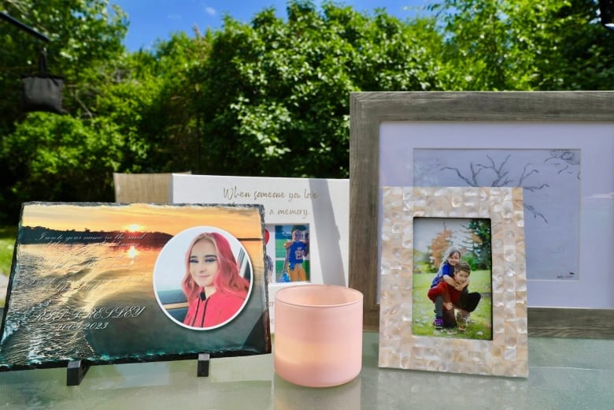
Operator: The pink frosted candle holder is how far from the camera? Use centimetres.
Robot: Approx. 53.0 cm
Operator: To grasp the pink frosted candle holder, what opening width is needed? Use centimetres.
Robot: Approx. 9.4 cm
